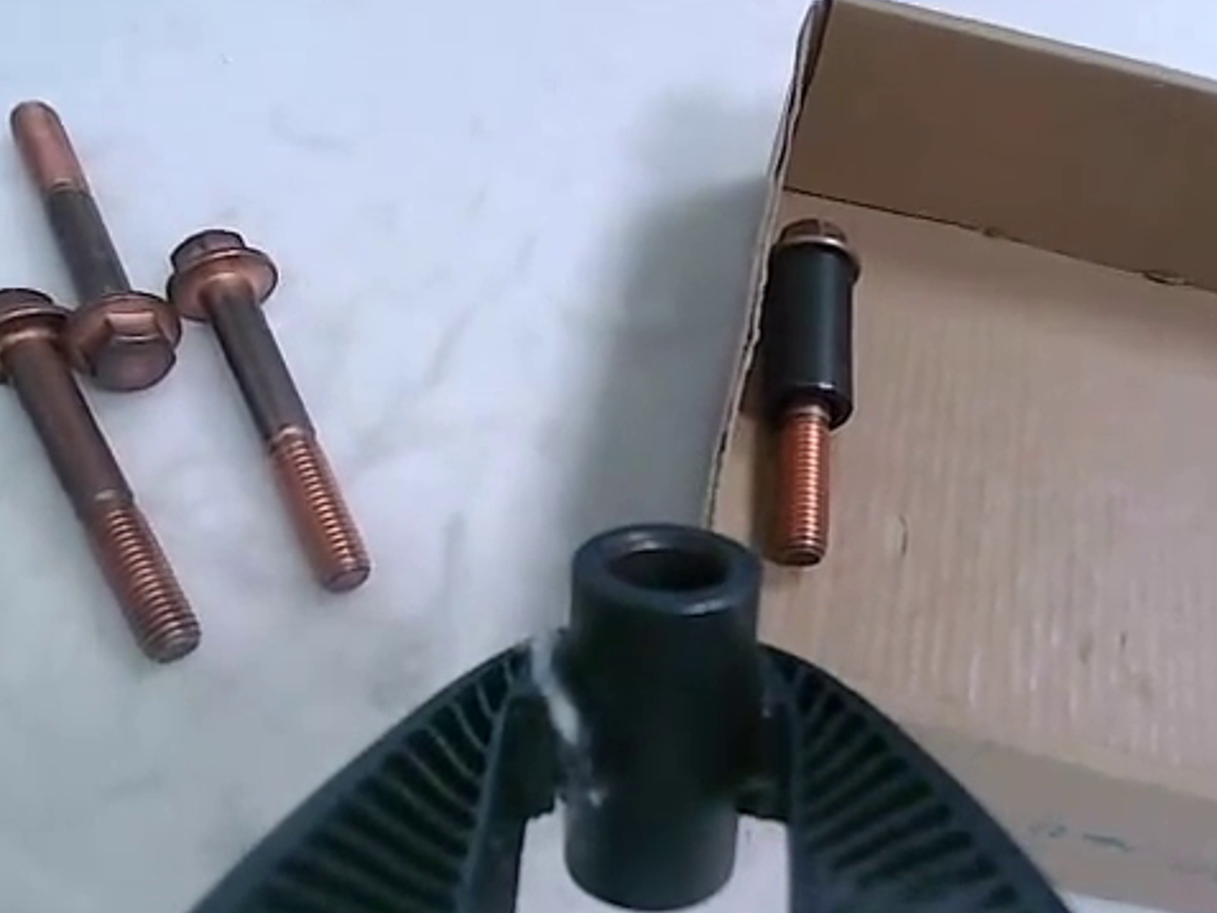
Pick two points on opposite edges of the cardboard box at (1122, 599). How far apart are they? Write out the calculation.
Actual size ≈ 15.9 cm
Endpoints: (1122, 62), (1122, 896)
Size in the image = 896 − 62 = 834 px
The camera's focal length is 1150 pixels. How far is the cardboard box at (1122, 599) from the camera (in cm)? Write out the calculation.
Distance = focal length × actual size ÷ size in the image = 1150 × 15.9 ÷ 834 = 21.9 cm
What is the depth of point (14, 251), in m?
0.23
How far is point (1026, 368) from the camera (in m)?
0.26
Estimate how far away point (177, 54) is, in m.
0.27
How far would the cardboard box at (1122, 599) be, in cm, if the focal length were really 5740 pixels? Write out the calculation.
Distance = focal length × actual size ÷ size in the image = 5740 × 15.9 ÷ 834 = 109.4 cm
